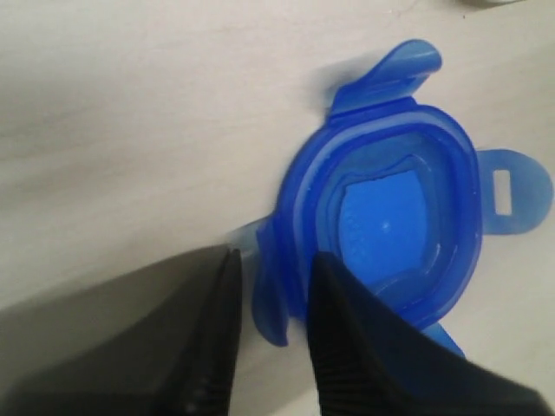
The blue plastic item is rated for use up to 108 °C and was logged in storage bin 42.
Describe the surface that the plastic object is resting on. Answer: It is resting on a pale, light-coloured flat surface with a faint grain.
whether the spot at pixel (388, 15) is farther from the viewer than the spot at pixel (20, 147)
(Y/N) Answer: Y.
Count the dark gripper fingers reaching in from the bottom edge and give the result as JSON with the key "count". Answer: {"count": 2}
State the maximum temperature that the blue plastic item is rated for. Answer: The blue plastic item is rated for use up to 108 °C.
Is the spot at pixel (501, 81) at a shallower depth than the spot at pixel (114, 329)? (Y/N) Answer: N.
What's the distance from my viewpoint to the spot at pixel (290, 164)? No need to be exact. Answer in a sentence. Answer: In camera coordinates, the spot at pixel (290, 164) has a depth of 13 cm.
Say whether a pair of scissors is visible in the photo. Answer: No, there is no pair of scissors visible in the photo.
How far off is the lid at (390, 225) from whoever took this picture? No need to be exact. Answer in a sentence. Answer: Along the camera's viewing axis, the lid at (390, 225) is 14 cm out.
